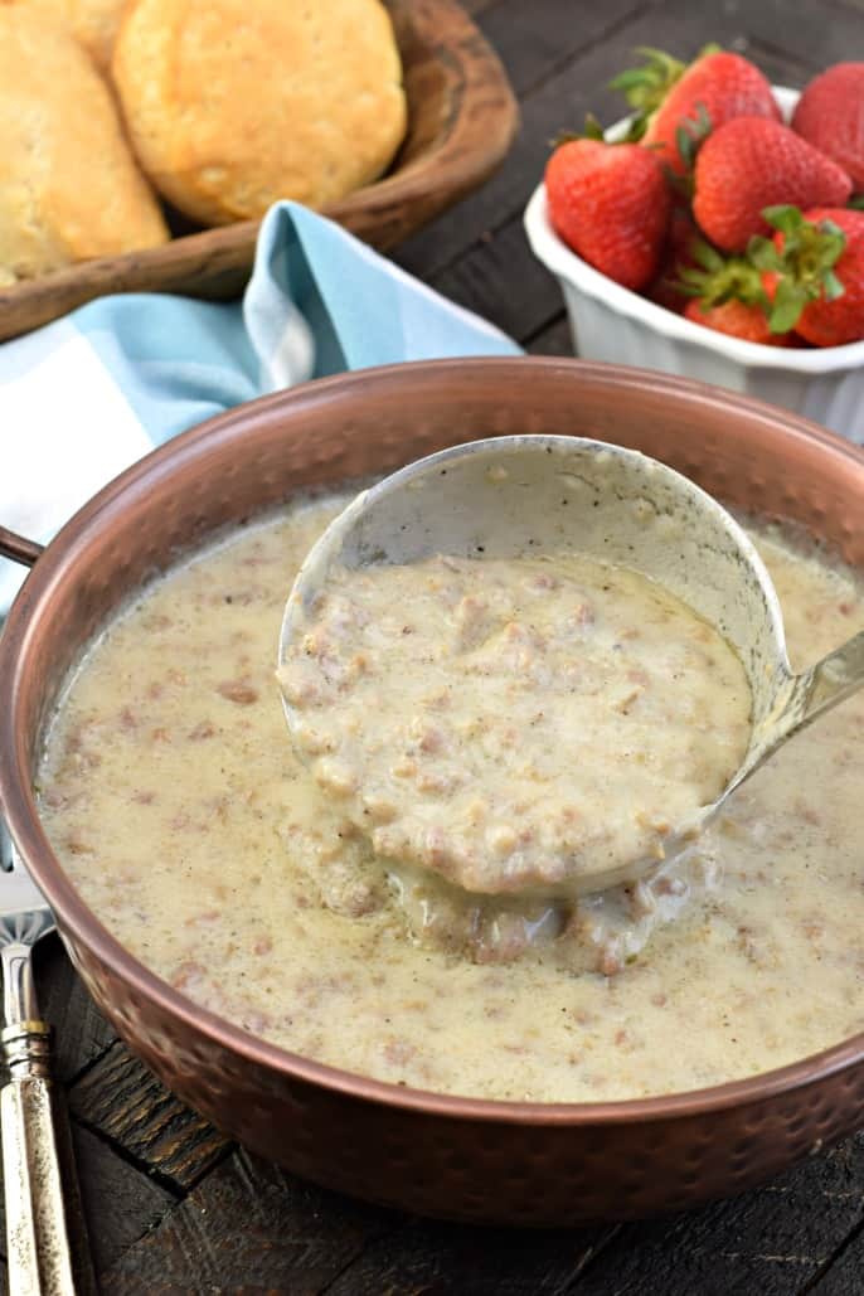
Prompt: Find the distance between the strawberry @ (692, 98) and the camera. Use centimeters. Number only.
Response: 71.1

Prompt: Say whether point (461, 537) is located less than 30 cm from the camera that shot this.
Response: no

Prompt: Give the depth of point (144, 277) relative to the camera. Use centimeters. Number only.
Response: 68.0

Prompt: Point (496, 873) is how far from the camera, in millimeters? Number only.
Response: 519

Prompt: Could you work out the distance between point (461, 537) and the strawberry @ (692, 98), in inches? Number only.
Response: 7.3

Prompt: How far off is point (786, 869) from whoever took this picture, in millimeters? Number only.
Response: 548

